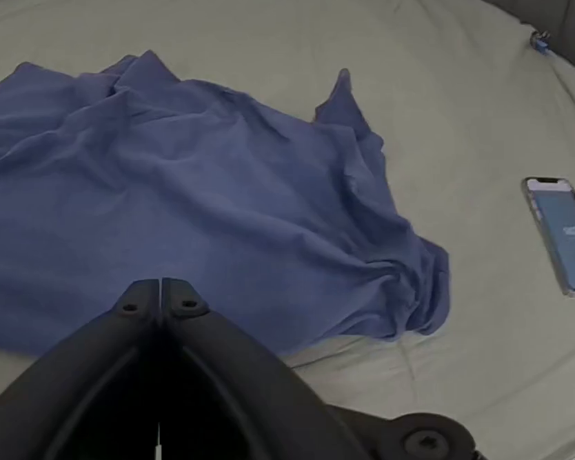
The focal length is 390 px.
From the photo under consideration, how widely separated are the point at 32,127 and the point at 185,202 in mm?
205

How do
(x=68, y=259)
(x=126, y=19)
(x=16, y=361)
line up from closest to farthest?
(x=16, y=361) → (x=68, y=259) → (x=126, y=19)

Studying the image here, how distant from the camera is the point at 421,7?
723mm

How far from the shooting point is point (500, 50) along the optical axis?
585mm

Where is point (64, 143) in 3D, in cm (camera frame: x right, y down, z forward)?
(-21.4, -7.8, 32.8)

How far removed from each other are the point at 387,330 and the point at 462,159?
0.789 feet

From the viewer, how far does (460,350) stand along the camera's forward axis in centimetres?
28.3

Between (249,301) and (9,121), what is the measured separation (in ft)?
1.08

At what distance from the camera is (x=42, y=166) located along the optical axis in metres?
0.31

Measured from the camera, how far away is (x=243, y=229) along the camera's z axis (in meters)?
0.29

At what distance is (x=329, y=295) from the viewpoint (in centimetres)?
26.6

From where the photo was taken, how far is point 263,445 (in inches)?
2.42

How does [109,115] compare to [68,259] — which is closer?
[68,259]

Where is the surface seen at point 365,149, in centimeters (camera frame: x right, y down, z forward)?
(7.4, -7.0, 35.8)

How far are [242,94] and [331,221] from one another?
0.19 m

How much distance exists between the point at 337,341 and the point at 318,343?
0.01 m

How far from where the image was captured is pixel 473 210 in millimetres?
374

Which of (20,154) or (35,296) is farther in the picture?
(20,154)

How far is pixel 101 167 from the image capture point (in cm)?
32.7

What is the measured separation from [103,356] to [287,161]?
0.29 metres

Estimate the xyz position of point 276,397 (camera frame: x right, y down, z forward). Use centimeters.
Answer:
(0.0, 3.1, 7.1)

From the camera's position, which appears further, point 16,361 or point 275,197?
point 275,197

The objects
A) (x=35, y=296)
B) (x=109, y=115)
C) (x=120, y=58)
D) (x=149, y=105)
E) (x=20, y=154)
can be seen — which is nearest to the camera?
(x=35, y=296)
